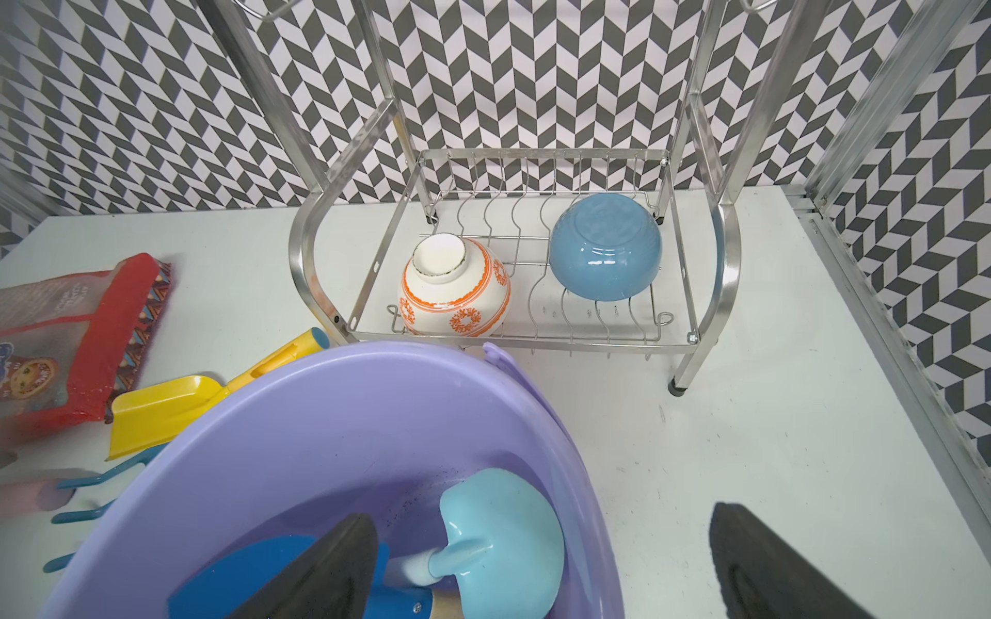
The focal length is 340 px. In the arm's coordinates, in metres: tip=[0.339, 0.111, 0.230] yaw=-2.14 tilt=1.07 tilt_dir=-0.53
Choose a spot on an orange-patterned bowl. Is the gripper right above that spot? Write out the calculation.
Orange-patterned bowl: pixel (456, 295)
Going straight down, the gripper lands at: (543, 560)
Gap right in the image ≈ -0.068 m
Gap up in the image ≈ 0.173 m
Image right, in the arm's axes = (cos(yaw), sin(yaw)) = (cos(-2.14), sin(-2.14)) = (-0.539, -0.842)
Image up, in the arm's axes = (-sin(yaw), cos(yaw)) = (0.842, -0.539)
Move = gap right × image right + gap up × image up = -0.068 × (-0.539, -0.842) + 0.173 × (0.842, -0.539) = (0.182, -0.036) m
Goal = tip + move = (0.339, 0.111) + (0.182, -0.036) = (0.521, 0.075) m
Distance to move = √(0.182² + (-0.036)²) = 0.186 m
Lined up (within 0.02 m)? 0.186 ≥ 0.02, so no
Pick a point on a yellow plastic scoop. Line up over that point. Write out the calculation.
Yellow plastic scoop: pixel (156, 411)
Going straight down, the gripper lands at: (543, 560)
Gap right in the image ≈ -0.381 m
Gap up in the image ≈ 0.111 m
Image right, in the arm's axes = (cos(yaw), sin(yaw)) = (cos(-2.14), sin(-2.14)) = (-0.539, -0.842)
Image up, in the arm's axes = (-sin(yaw), cos(yaw)) = (0.842, -0.539)
Move = gap right × image right + gap up × image up = -0.381 × (-0.539, -0.842) + 0.111 × (0.842, -0.539) = (0.299, 0.261) m
Goal = tip + move = (0.339, 0.111) + (0.299, 0.261) = (0.638, 0.372) m
Distance to move = √(0.299² + 0.261²) = 0.397 m
Lined up to begin with (within 0.02 m)? 0.397 ≥ 0.02, so no
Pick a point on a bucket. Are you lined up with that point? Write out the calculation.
Bucket: pixel (363, 428)
Going straight down, the gripper lands at: (543, 560)
Gap right in the image ≈ -0.101 m
Gap up in the image ≈ 0.053 m
Image right, in the arm's axes = (cos(yaw), sin(yaw)) = (cos(-2.14), sin(-2.14)) = (-0.539, -0.842)
Image up, in the arm's axes = (-sin(yaw), cos(yaw)) = (0.842, -0.539)
Move = gap right × image right + gap up × image up = -0.101 × (-0.539, -0.842) + 0.053 × (0.842, -0.539) = (0.099, 0.056) m
Goal = tip + move = (0.339, 0.111) + (0.099, 0.056) = (0.438, 0.167) m
Distance to move = √(0.099² + 0.056²) = 0.114 m
Lined up (within 0.02 m)? 0.114 ≥ 0.02, so no
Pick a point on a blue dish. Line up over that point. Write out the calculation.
Blue dish: pixel (604, 235)
Going straight down, the gripper lands at: (543, 560)
Gap right in the image ≈ 0.063 m
Gap up in the image ≈ 0.230 m
Image right, in the arm's axes = (cos(yaw), sin(yaw)) = (cos(-2.14), sin(-2.14)) = (-0.539, -0.842)
Image up, in the arm's axes = (-sin(yaw), cos(yaw)) = (0.842, -0.539)
Move = gap right × image right + gap up × image up = 0.063 × (-0.539, -0.842) + 0.230 × (0.842, -0.539) = (0.160, -0.177) m
Goal = tip + move = (0.339, 0.111) + (0.160, -0.177) = (0.499, -0.066) m
Distance to move = √(0.160² + (-0.177)²) = 0.239 m
Lined up to begin with (within 0.02 m)? 0.239 ≥ 0.02, so no
